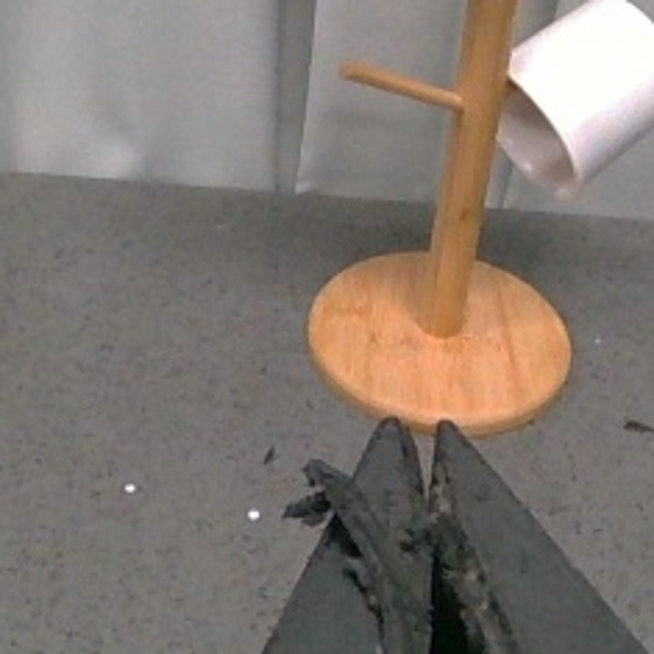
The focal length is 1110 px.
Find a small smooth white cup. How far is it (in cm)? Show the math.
Location: (594, 79)
Edge pixels: (536, 35), (628, 147)
Size in the image = √((628 − 536)² + (147 − 35)²) = 145 px
True size ≈ 6.3 cm
Distance = focal length × true size ÷ size in the image = 1110 × 6.3 ÷ 145 = 48.2 cm
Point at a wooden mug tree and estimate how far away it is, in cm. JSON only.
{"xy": [427, 338], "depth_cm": 54.4}
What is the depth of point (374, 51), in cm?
60.4
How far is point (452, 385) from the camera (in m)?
0.517
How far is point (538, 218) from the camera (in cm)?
66.7
